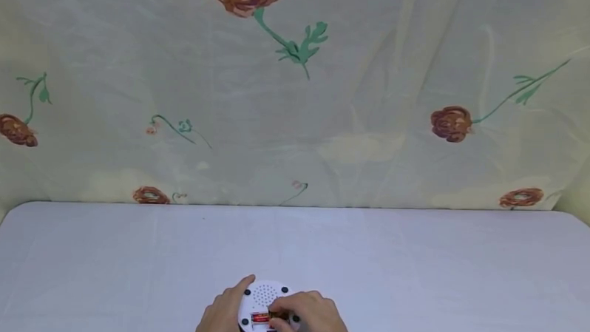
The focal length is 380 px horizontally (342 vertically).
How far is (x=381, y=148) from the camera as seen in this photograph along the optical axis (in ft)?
1.955

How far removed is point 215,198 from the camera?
65.6 centimetres

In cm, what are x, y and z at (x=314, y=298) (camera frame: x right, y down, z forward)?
(2.3, 18.0, 46.8)

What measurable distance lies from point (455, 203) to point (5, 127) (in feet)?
2.419

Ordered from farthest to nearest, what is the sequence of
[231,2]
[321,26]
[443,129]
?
[443,129], [321,26], [231,2]

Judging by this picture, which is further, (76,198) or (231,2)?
(76,198)

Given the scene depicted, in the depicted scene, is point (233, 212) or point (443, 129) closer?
point (443, 129)

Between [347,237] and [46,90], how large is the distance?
51.7 cm

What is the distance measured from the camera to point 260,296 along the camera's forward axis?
0.501 meters

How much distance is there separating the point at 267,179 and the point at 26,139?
377mm

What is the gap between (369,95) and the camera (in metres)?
0.521

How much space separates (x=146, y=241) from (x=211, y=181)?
0.512ft

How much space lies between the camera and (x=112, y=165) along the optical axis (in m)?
0.566

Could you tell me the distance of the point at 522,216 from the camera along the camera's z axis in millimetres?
732

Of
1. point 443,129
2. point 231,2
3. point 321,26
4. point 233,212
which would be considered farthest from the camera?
point 233,212

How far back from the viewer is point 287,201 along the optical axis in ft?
2.204

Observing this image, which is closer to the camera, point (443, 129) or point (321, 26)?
point (321, 26)

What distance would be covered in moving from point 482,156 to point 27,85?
0.642m

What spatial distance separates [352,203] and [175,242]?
31.8cm

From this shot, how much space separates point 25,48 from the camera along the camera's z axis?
1.310ft

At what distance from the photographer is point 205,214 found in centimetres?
65.1

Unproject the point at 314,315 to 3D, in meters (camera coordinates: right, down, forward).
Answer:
(0.021, 0.189, 0.434)

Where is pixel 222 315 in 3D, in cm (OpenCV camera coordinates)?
(-9.0, 21.2, 46.6)
